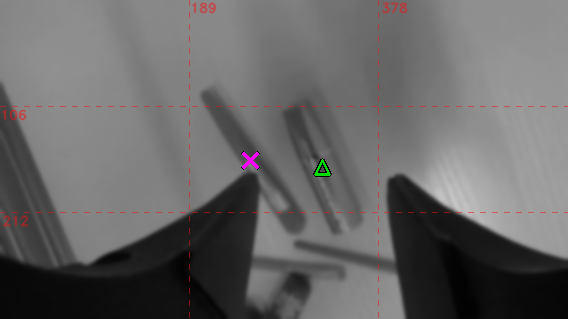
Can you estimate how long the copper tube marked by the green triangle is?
82 mm.
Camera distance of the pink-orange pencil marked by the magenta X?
246 mm.
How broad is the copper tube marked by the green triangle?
21 mm.
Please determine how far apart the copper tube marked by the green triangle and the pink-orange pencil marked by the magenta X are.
47 mm.
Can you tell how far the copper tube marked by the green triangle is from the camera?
233 mm.
